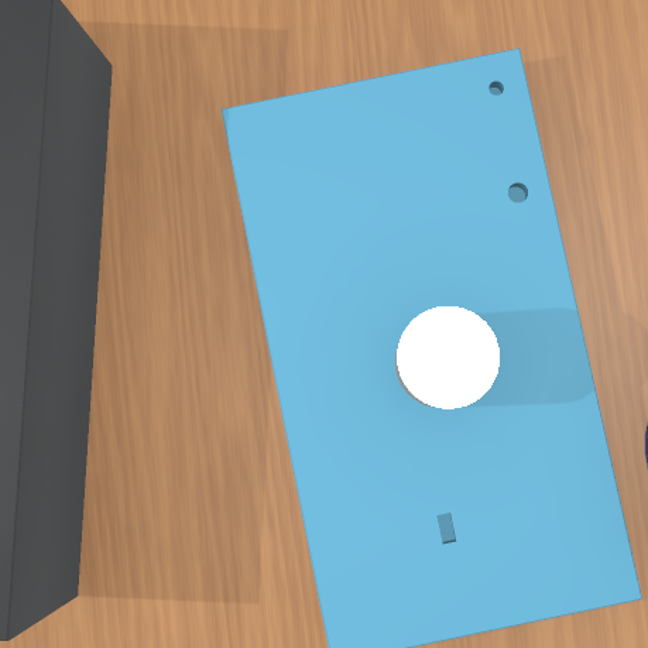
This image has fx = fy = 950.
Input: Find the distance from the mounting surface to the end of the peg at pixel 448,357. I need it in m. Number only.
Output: 0.032
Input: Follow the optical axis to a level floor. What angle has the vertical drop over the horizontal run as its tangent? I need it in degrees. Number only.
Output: 84
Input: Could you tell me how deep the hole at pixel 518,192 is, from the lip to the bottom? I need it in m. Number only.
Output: 0.006
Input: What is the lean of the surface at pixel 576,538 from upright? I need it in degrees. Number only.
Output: 90
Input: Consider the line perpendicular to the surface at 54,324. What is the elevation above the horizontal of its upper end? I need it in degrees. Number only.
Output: 0
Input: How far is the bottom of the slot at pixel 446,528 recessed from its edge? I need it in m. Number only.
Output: 0.005
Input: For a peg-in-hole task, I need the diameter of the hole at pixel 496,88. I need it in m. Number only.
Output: 0.005
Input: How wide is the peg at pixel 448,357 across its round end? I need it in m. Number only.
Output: 0.029
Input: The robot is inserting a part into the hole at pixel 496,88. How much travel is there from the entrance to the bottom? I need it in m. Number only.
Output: 0.006
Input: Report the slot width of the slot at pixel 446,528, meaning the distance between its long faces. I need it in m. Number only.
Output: 0.004
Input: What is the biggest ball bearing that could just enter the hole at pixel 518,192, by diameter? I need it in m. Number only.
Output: 0.006
